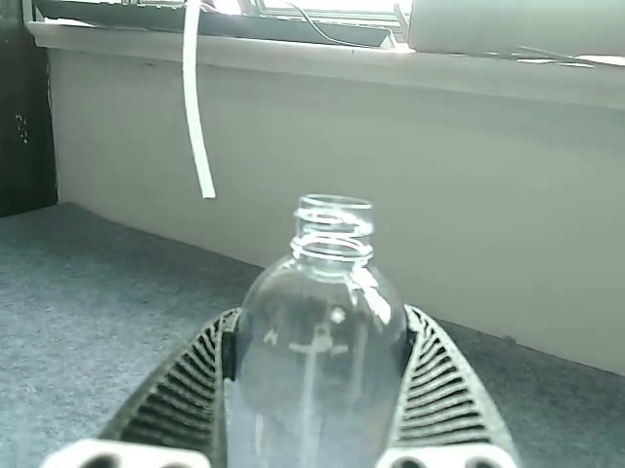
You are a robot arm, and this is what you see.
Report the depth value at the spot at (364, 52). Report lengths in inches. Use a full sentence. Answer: The range from the camera to the spot at (364, 52) is 16.8in.
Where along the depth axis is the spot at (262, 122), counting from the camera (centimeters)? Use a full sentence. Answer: The spot at (262, 122) is at a depth of 53.1cm.
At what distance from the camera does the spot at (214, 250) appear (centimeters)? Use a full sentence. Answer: The spot at (214, 250) sits 61.3cm from the camera.
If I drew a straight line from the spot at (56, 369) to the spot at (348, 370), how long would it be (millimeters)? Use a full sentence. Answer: Going straight from the spot at (56, 369) to the spot at (348, 370) covers 330mm.
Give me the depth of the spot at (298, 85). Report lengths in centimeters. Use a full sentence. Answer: The distance between the lens and the spot at (298, 85) is 49.8cm.
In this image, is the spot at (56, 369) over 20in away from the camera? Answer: No
